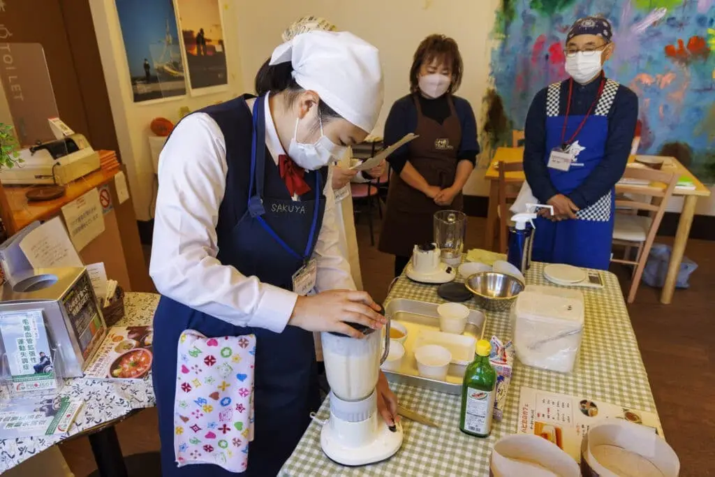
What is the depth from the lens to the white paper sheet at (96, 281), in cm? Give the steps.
Opposite edges: (92, 263), (104, 300)
Real size across the line of sight ≈ 11.4 cm
Size in pixels = √((104 − 92)² + (300 − 263)²) = 39 px
Focal length ≈ 490 px
Distance = focal length × real size ÷ size in pixels = 490 × 11.4 ÷ 39 = 143.2 cm
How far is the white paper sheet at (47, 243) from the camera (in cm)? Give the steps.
Opposite edges: (56, 216), (81, 267)
Real size across the line of sight ≈ 15.9 cm
Size in pixels = √((81 − 56)² + (267 − 216)²) = 57 px
Distance = focal length × real size ÷ size in pixels = 490 × 15.9 ÷ 57 = 136.7 cm
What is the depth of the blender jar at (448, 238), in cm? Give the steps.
Opposite edges: (451, 209), (447, 263)
Real size across the line of sight ≈ 19.5 cm
Size in pixels = √((451 − 447)² + (263 − 209)²) = 54 px
Distance = focal length × real size ÷ size in pixels = 490 × 19.5 ÷ 54 = 176.9 cm
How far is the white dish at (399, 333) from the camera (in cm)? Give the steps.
Opposite edges: (390, 320), (403, 343)
Real size across the line of sight ≈ 6.7 cm
Size in pixels = √((403 − 390)² + (343 − 320)²) = 26 px
Distance = focal length × real size ÷ size in pixels = 490 × 6.7 ÷ 26 = 126.3 cm
